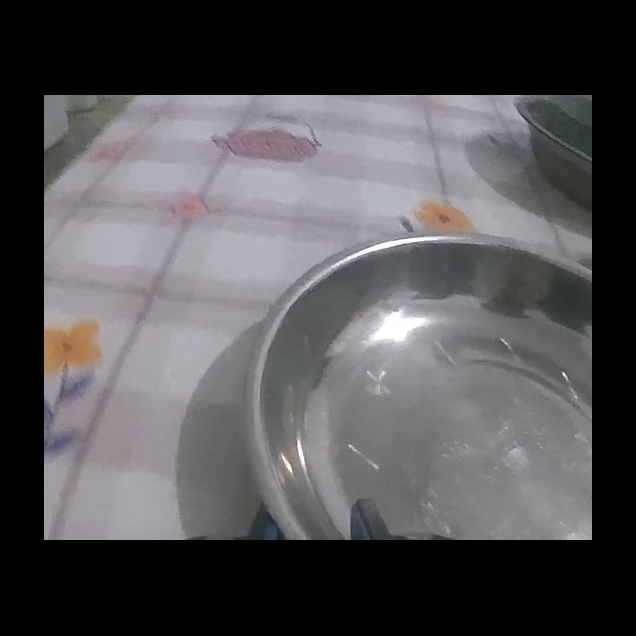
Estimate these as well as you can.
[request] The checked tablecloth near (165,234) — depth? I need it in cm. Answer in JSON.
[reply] {"value_cm": 28.2}
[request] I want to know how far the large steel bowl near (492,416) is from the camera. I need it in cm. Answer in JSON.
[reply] {"value_cm": 18.8}
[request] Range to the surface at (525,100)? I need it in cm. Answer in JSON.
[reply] {"value_cm": 37.9}
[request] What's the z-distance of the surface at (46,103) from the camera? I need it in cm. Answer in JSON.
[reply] {"value_cm": 132.1}
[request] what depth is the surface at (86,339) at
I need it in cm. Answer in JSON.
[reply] {"value_cm": 21.9}
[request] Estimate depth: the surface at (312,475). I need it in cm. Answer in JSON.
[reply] {"value_cm": 16.0}
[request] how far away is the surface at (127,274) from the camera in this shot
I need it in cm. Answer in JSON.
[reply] {"value_cm": 25.5}
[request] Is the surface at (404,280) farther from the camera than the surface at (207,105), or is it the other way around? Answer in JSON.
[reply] {"value": "surface at (207,105)"}
